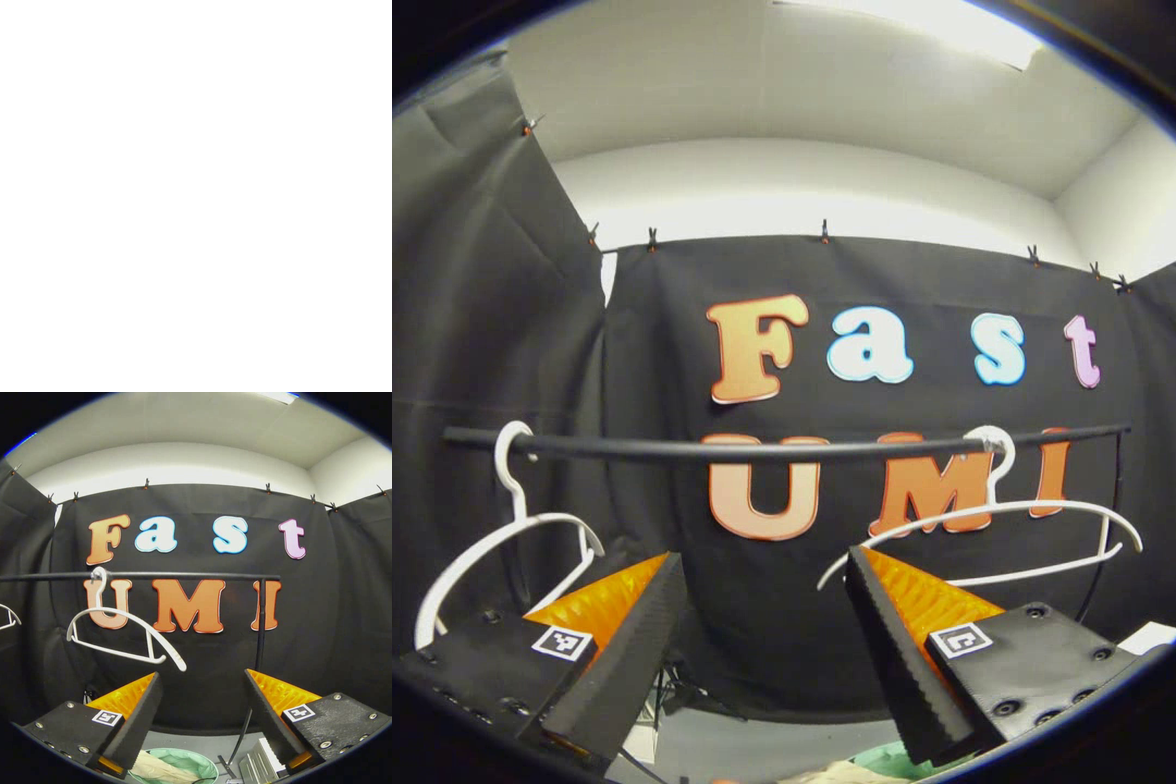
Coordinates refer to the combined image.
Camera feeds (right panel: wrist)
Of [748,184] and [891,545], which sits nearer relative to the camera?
[891,545]

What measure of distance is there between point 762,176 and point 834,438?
165.8 centimetres

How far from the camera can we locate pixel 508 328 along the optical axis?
532mm

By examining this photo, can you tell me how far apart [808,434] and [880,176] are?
6.031ft

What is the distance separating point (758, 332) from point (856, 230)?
0.624m

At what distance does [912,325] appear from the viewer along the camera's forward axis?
3.106ft

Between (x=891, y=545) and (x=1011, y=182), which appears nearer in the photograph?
(x=891, y=545)

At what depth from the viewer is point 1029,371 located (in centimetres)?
86.3

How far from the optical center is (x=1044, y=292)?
948 millimetres

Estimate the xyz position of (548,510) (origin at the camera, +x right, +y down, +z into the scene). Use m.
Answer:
(-0.515, 0.300, 0.599)

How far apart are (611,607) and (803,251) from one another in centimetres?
119.4

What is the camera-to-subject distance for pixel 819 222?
1.171 metres

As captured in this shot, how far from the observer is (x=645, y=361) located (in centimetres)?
98.0

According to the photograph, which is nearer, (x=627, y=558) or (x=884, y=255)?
(x=627, y=558)

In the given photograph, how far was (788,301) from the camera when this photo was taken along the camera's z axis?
1002mm

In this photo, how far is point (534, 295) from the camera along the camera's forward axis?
63.7 cm

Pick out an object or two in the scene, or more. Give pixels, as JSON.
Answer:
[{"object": "hanger", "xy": [988, 533]}]

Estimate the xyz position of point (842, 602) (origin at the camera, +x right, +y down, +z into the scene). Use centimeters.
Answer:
(17.4, 67.0, 80.4)
